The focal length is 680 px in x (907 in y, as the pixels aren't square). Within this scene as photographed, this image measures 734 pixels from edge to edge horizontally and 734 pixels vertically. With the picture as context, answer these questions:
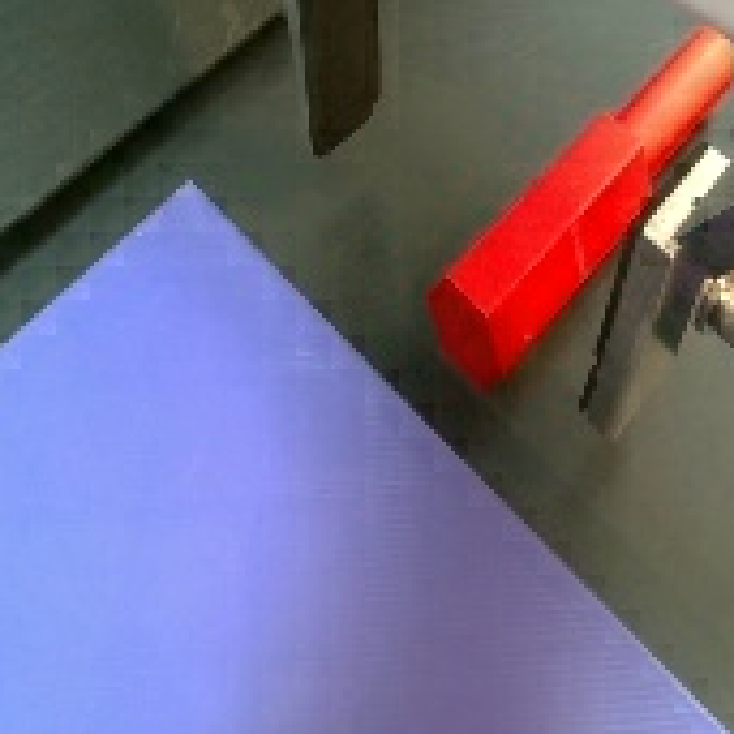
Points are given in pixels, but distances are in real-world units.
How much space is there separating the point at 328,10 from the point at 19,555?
10.7cm

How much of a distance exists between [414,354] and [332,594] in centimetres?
8.3

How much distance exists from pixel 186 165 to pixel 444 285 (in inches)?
3.29

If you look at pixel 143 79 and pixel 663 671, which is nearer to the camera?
pixel 663 671

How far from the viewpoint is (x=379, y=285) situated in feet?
0.535

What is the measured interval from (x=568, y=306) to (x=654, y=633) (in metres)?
0.060

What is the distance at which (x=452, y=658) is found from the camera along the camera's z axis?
7.0cm

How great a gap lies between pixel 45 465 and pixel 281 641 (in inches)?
1.36

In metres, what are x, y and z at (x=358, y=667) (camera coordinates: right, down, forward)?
(-0.001, 0.024, 0.071)

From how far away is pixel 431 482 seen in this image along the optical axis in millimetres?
79

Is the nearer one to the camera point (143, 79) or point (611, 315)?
point (611, 315)

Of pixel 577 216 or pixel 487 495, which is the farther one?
pixel 577 216

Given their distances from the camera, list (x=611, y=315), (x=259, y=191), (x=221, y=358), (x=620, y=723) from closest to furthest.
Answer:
(x=620, y=723)
(x=221, y=358)
(x=611, y=315)
(x=259, y=191)

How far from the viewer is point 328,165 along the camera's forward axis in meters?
0.183

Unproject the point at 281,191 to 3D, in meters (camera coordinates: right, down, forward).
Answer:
(-0.022, -0.035, 0.179)

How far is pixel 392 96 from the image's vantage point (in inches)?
7.62

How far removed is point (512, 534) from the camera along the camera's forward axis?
0.248 ft

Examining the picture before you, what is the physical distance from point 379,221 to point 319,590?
10.8 centimetres

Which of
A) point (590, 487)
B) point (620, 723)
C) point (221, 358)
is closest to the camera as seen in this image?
point (620, 723)

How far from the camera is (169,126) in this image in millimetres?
194

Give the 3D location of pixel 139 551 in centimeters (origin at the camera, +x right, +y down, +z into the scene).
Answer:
(-2.6, 1.6, 7.8)

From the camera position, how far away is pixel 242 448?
0.273 ft

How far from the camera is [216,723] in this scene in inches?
2.74
